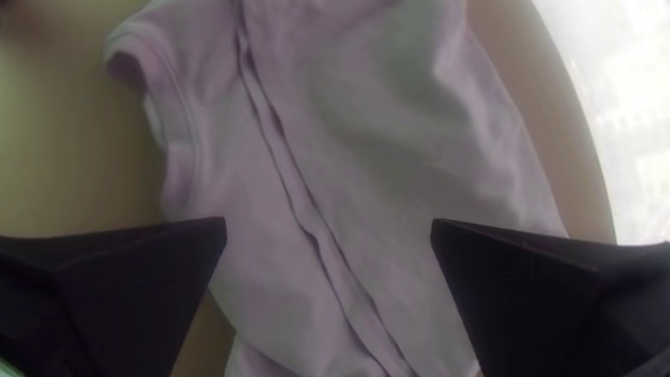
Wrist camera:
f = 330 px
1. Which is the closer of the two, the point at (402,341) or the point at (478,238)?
The point at (478,238) sits closer.
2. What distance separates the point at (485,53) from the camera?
0.304 meters from the camera.
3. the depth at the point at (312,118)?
I'd estimate 0.258 meters.
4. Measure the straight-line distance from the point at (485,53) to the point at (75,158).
They're about 0.413 meters apart.
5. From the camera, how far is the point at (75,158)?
Close to 0.227 meters.
